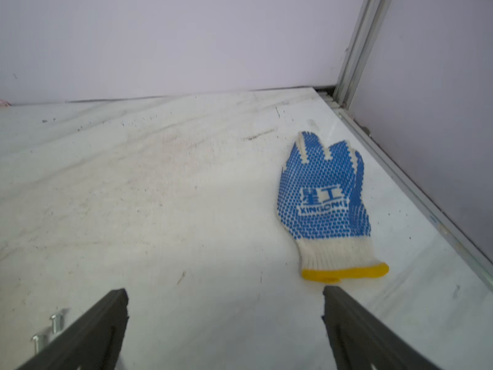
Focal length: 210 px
The glove: nearer than 10 inches to the end effector's fingertips? Write 1 for yes and 0 for no.
1
